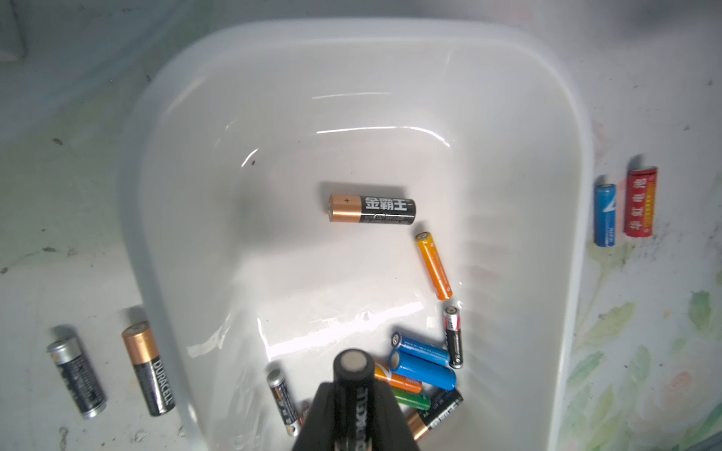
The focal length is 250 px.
- In the camera on the hand, the gold-and-black battery at (371, 209) is how much up or down from the gripper center line? A rough figure will do.
- Up: 4 cm
- Ignoring left-right and up-down, how far ahead of the fingers along the gripper's axis is the gold-and-black battery at (371, 209)? A rough figure will do.
- Roughly 6 cm
- How far away does the black battery at (352, 394) sit from the point where this was shot? A rough figure will do.
- Roughly 8 cm
